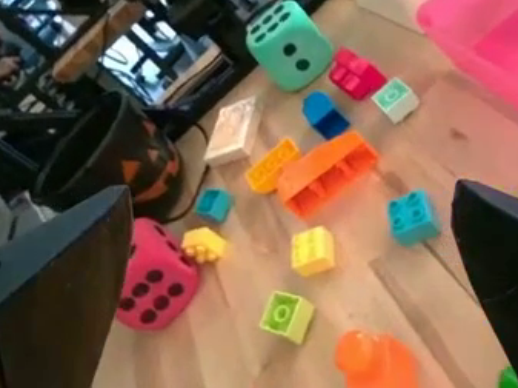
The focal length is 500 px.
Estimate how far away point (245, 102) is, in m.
0.669
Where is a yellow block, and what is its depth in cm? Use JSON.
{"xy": [314, 260], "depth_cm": 41.7}
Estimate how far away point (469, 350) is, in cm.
31.4
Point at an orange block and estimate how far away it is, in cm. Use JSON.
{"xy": [317, 176], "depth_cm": 46.4}
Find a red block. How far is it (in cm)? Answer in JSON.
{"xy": [358, 77], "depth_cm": 52.8}
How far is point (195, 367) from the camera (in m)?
0.453
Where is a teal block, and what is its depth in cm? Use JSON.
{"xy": [291, 50], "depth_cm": 60.0}
